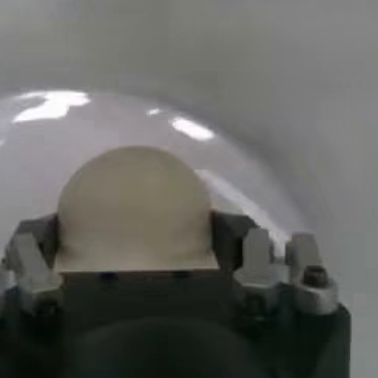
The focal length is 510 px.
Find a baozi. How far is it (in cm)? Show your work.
Pixel: (133, 207)
Edges: (58, 211), (212, 205)
Size in the image = √((212 - 58)² + (211 - 205)²) = 154 px
Physical size ≈ 6.9 cm
Depth = focal length · physical size / size in the image = 510 · 6.9 / 154 = 22.9 cm
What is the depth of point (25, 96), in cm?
30.0
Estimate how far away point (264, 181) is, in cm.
30.6
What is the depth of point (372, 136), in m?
0.342
